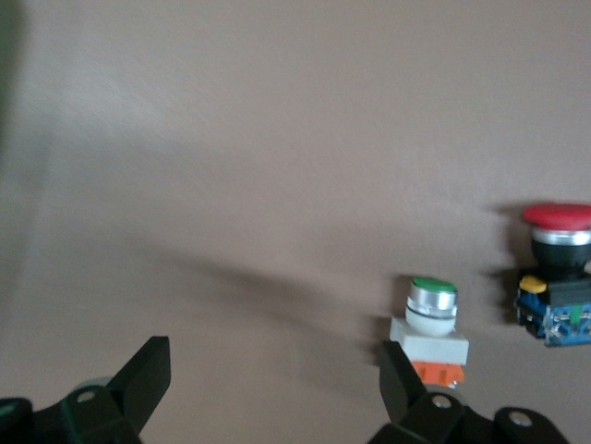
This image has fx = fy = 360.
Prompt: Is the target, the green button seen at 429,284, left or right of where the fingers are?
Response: right

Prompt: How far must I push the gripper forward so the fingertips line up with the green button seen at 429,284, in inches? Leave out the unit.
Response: 1.8

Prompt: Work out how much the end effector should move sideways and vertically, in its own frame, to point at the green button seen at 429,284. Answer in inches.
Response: right 3.4; up 1.0

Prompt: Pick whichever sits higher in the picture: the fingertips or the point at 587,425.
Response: the fingertips

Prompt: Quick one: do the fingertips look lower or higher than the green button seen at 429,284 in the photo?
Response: lower

